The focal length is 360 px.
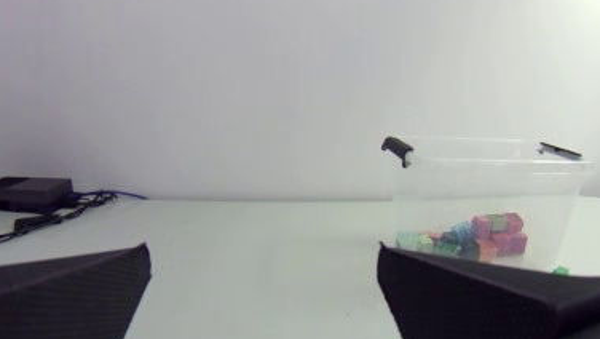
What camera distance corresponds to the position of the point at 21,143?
2.468 ft

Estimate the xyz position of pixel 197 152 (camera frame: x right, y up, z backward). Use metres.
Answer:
(-0.229, 0.037, -0.785)

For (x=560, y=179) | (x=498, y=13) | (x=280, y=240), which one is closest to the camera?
(x=560, y=179)

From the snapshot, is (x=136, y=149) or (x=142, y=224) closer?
(x=142, y=224)

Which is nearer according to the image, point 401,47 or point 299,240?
point 299,240

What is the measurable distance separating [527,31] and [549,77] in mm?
138

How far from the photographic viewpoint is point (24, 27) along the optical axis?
2.240 feet

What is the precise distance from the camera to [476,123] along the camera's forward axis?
0.796 meters

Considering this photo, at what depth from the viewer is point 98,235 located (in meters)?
0.572

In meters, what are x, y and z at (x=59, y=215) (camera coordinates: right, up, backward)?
(-0.492, -0.098, -0.624)

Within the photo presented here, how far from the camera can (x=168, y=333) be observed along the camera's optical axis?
34.2cm

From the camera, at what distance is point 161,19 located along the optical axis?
710 millimetres

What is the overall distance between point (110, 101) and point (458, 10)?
2.758 feet

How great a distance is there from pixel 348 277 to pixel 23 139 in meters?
0.870

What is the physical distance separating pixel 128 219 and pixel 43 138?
370mm

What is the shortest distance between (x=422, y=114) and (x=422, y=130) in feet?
0.120

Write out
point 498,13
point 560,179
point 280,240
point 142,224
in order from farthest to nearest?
point 498,13 > point 142,224 > point 280,240 > point 560,179

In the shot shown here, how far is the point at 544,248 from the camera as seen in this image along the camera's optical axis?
411 millimetres

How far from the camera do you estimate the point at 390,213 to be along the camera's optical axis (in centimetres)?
72.9

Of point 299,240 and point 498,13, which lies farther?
point 498,13

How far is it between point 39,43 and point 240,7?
20.78 inches

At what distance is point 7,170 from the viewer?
0.765 metres

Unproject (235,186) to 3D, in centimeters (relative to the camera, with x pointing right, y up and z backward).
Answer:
(-14.5, -3.8, -80.5)
